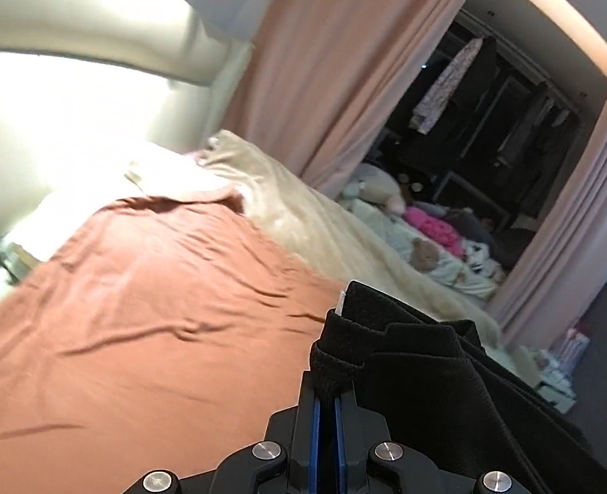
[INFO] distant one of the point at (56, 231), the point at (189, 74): The point at (189, 74).
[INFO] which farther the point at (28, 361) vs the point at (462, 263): The point at (462, 263).
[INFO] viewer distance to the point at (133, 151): 763 mm.
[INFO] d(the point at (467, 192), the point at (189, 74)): 2087 mm.
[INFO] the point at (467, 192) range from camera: 2390 mm.
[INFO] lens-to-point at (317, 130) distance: 1524 mm.
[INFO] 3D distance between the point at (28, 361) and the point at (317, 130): 1419 mm.
